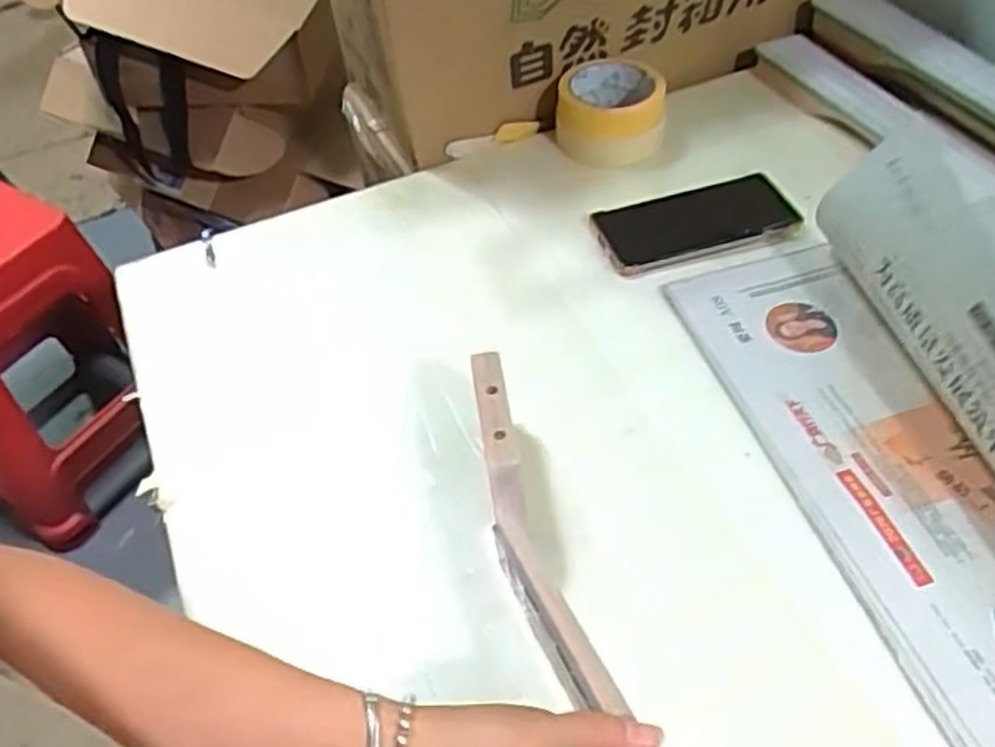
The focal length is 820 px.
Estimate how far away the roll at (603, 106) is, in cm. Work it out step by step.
Edges: (555, 112), (665, 112)
Actual size across the line of sight ≈ 10.2 cm
Apparent size = 665 − 555 = 110 px
Distance from the camera = focal length × actual size / apparent size = 820 × 10.2 / 110 = 76.0 cm
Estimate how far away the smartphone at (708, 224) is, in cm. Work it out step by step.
Edges: (602, 246), (789, 201)
Actual size across the line of sight ≈ 16.0 cm
Apparent size = √((789 − 602)² + (246 − 201)²) = 192 px
Distance from the camera = focal length × actual size / apparent size = 820 × 16.0 / 192 = 68.3 cm
